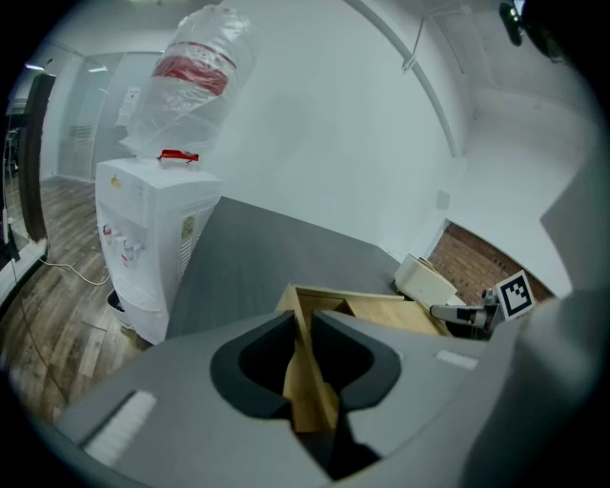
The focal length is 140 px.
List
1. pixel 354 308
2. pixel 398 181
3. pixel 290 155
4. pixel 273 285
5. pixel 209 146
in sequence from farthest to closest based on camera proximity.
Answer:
pixel 398 181 → pixel 290 155 → pixel 209 146 → pixel 273 285 → pixel 354 308

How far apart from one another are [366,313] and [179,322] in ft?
0.70

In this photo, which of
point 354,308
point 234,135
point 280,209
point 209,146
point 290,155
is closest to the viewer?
point 354,308

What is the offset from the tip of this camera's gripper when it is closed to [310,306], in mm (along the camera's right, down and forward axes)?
(1, 11, 29)

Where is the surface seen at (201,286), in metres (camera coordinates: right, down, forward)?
(-0.140, 0.061, 0.176)

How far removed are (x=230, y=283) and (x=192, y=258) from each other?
0.08m

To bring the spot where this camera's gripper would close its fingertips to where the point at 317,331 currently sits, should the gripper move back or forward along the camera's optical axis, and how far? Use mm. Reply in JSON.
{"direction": "back", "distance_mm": 21}

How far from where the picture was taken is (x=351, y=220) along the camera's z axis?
0.83 metres

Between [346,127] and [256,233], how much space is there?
0.62 meters

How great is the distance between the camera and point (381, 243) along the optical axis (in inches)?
41.18

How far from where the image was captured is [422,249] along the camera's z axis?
1.28m

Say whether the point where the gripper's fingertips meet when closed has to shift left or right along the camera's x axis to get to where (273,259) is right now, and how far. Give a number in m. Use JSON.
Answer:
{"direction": "left", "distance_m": 0.071}

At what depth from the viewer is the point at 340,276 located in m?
0.38

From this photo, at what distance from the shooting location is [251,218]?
46.7 cm

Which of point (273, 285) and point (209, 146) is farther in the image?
point (209, 146)

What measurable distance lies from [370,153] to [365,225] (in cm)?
43.3

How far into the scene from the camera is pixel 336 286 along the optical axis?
331mm

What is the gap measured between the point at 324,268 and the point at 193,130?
0.48m

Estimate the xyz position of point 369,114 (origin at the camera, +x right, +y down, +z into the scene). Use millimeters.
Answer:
(337, -637, 536)

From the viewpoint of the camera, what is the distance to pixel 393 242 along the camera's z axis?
1.10 meters

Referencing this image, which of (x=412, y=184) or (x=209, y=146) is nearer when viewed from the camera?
(x=209, y=146)

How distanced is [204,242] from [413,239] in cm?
159.9

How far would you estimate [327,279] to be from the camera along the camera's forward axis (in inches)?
13.37

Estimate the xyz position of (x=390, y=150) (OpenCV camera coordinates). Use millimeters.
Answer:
(515, -540, 675)

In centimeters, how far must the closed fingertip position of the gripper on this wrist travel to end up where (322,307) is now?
3.9

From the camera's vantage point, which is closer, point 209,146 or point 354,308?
point 354,308

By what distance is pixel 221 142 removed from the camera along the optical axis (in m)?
0.43
